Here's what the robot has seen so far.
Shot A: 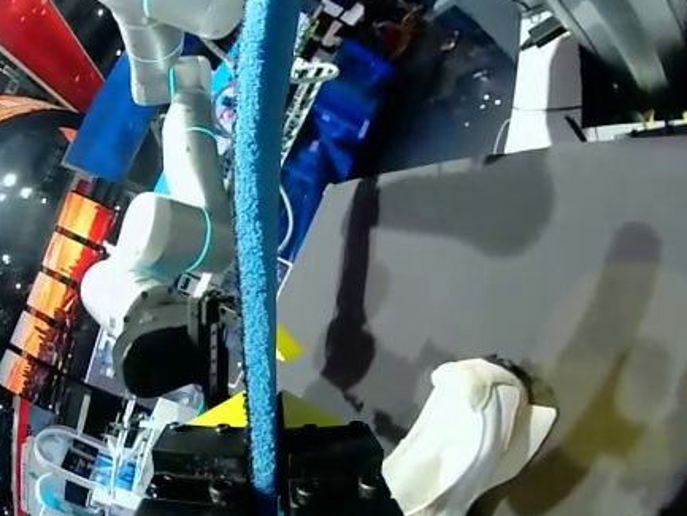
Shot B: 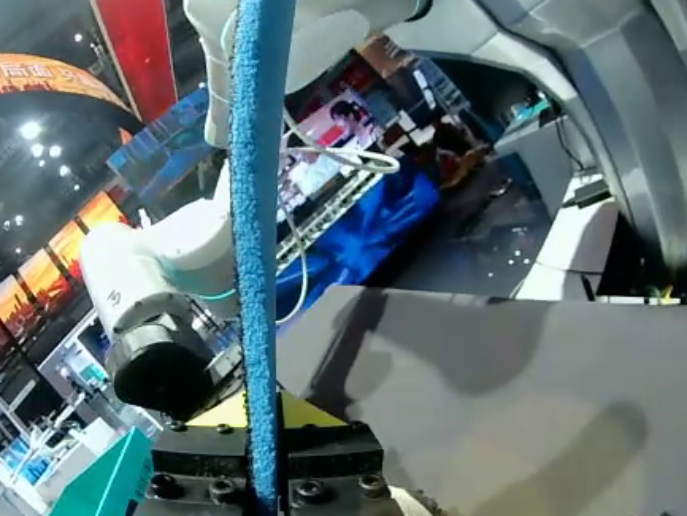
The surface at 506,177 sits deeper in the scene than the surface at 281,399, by 260.7 centimetres.
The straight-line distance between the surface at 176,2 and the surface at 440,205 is 471.7 centimetres.
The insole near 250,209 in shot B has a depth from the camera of 5.8 centimetres.
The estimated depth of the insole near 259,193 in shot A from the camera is 5.7 centimetres.
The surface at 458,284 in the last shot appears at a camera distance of 200.5 centimetres.
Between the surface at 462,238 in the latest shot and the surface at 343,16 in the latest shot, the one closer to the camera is the surface at 343,16 in the latest shot.
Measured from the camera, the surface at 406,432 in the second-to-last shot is 36.3 centimetres away.
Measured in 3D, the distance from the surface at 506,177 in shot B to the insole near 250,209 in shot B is 312.7 centimetres.
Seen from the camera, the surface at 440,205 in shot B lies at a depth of 323.6 centimetres.
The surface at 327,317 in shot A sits 66.8 centimetres from the camera.
